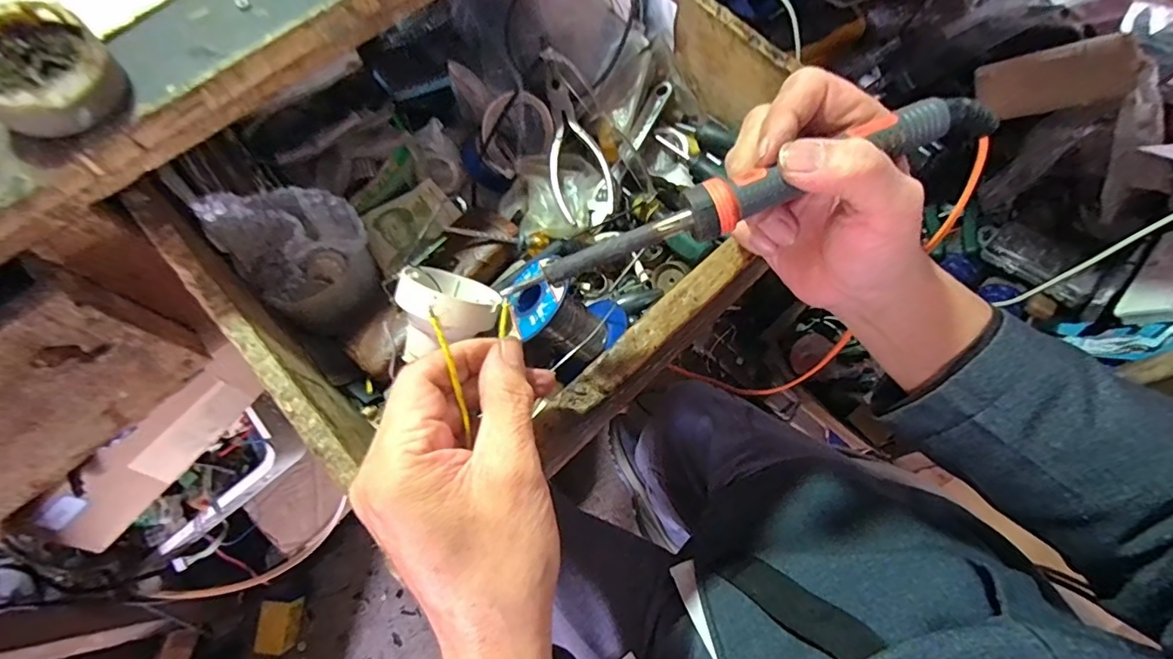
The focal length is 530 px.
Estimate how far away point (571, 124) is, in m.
0.406
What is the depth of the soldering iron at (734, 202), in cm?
24.2
